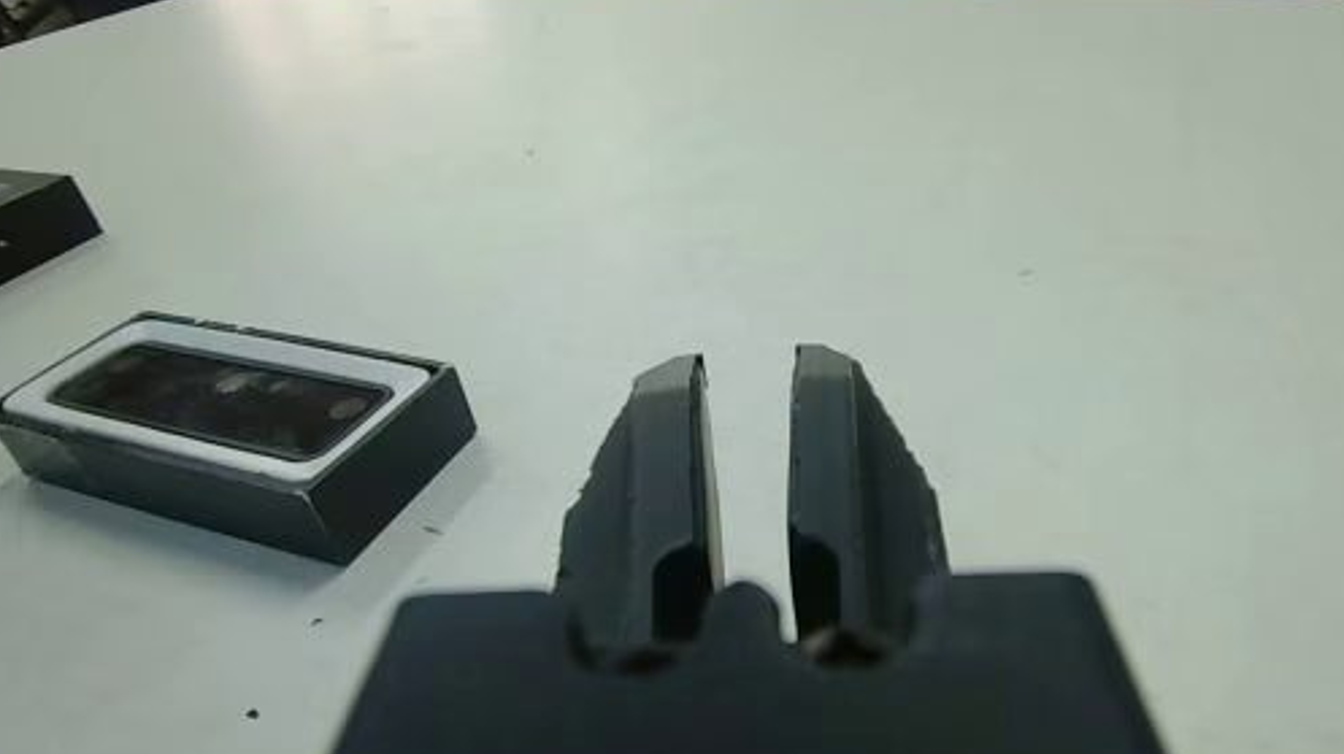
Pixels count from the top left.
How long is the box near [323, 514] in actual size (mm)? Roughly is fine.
111 millimetres
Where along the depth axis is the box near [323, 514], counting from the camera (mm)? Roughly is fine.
167 millimetres
